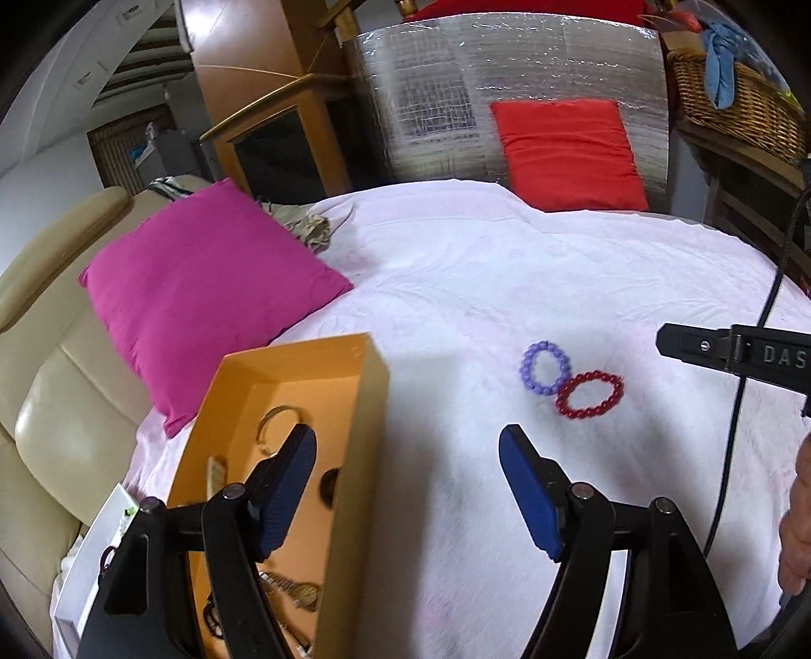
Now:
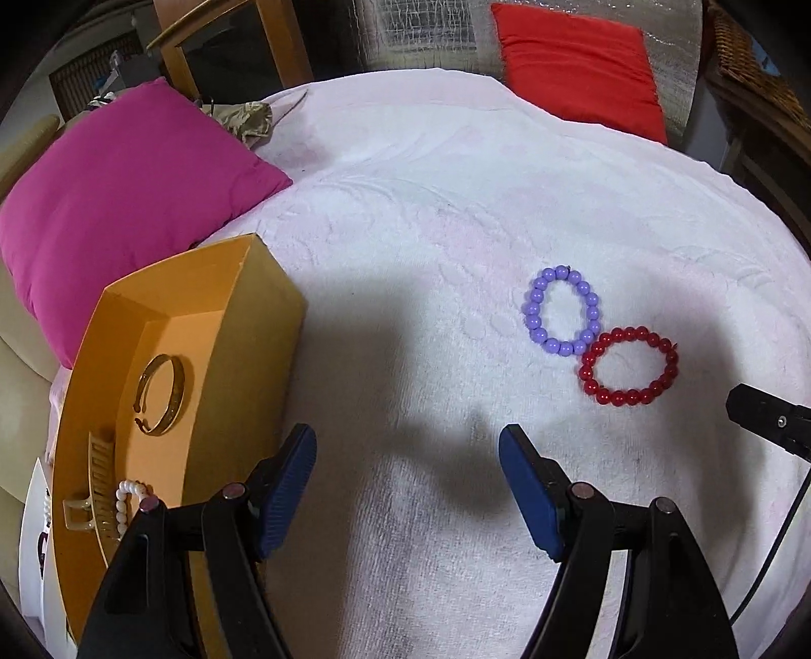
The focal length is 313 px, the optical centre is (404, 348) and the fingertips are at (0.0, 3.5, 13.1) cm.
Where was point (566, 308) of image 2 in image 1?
[547, 366]
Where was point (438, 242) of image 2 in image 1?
[467, 333]
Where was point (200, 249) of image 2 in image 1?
[323, 338]
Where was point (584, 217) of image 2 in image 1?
[563, 303]
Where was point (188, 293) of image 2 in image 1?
[306, 366]
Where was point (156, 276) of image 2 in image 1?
[279, 352]
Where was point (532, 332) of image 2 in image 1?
[525, 383]
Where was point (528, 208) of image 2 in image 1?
[525, 302]
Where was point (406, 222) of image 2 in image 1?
[445, 321]
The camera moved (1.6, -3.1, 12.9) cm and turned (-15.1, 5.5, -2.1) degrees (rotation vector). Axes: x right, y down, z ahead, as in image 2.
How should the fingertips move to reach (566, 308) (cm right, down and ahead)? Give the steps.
In image 1: (547, 366)
Lens distortion: large, but it has little effect on this depth
Without the rotation = (547, 366) rotated by (15.1, -5.5, 2.1) degrees = (515, 288)
Shift in x = 515 - 566 = -51 px
Pixels from centre = 515 - 404 = 111 px
Depth = (focal length × move right - pixels from centre × move ahead) / shift = (313 × 1.6 - 111 × 12.9) / (-51) = (500.8 - 1431.9) / (-51) = -931.1 / (-51) = 18.3 cm
Right of the camera ≈ 10.6 cm
Down from the camera ≈ -2.6 cm
Offset = (right, down, depth) - fingertips = (10.6, -2.6, 18.3) - (0.0, 3.5, 13.1) = (10.6, -6.1, 5.2) cm
If I closed now, would that point be between the fingertips? no
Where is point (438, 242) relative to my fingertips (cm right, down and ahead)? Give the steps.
In image 1: (467, 333)
Lens distortion: small
Without the rotation = (467, 333) rotated by (15.1, -5.5, 2.1) degrees = (440, 250)
Shift in y = 250 - 242 = 8 px, too small to triangulate
Depth ≈ 21.5 cm
Right of the camera ≈ 2.4 cm
Down from the camera ≈ -7.7 cm
Offset = (right, down, depth) - fingertips = (2.4, -7.7, 21.5) - (0.0, 3.5, 13.1) = (2.4, -11.2, 8.4) cm
If I closed now, would that point be between the fingertips? no
